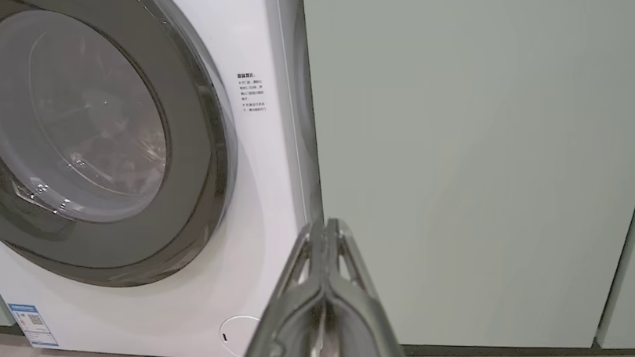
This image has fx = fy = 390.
Point (263,235) appears at a camera distance of 558 millimetres.
Point (596,294) sits 544 millimetres from the camera.
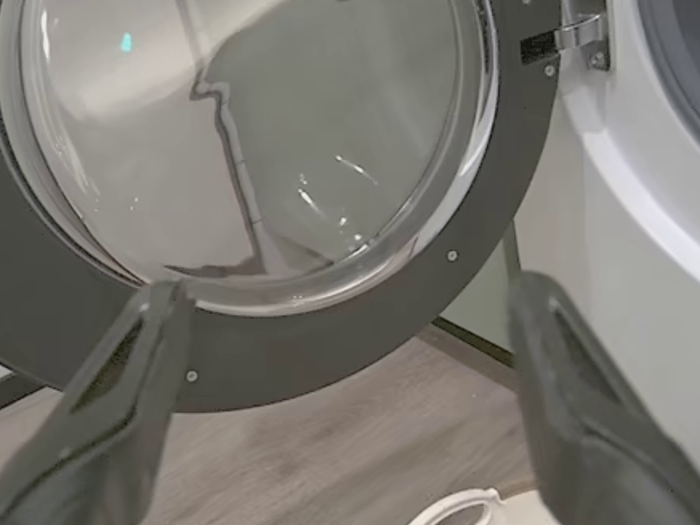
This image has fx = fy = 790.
Point (442,431) appears at a camera distance of 889 millimetres.
Point (660,108) sits 550 millimetres from the camera.
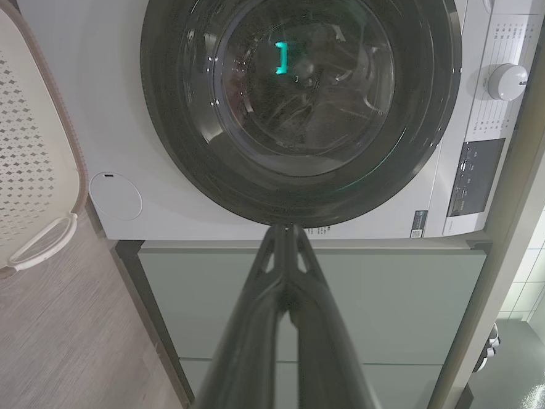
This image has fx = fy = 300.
Point (397,315) appears at a camera distance of 724 millimetres.
Point (394,398) sits 926 millimetres from the camera.
